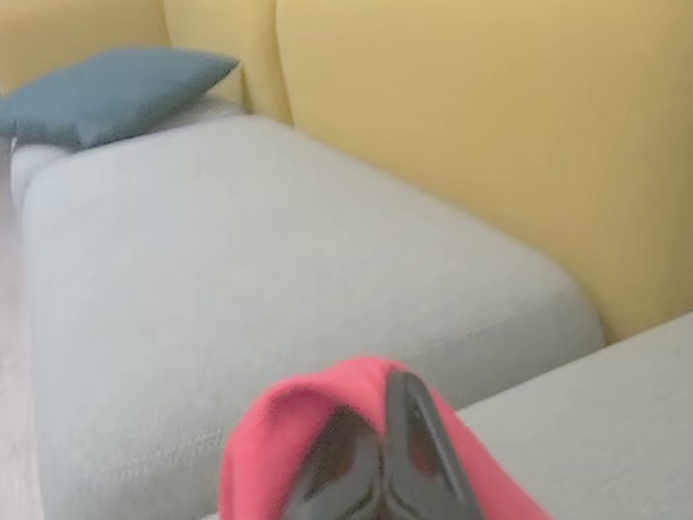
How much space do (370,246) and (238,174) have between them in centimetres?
42.2

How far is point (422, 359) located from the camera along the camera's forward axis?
616mm

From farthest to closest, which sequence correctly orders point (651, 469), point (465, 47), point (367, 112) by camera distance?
point (367, 112) → point (465, 47) → point (651, 469)

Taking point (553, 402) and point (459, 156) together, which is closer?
point (553, 402)

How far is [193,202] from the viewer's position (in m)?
1.016

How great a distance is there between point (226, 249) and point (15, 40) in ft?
6.994

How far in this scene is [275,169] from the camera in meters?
1.121

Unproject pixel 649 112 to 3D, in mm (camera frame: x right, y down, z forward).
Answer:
(282, -137, 626)

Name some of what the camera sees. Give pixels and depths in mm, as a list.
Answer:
- yellow backrest (598, 87): 673 mm
- blue cushion (109, 91): 1592 mm

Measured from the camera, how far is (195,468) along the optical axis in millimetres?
548

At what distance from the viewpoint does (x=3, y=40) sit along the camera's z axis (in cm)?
250.4

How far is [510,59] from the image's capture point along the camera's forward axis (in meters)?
0.795

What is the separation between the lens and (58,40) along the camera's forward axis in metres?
2.562

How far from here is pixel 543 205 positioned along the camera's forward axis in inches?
31.05

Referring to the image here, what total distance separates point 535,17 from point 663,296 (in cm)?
32.8

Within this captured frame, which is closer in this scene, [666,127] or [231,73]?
[666,127]

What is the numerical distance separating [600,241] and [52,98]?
1.336m

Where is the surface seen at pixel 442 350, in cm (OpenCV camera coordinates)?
(9.1, 8.5, 62.6)
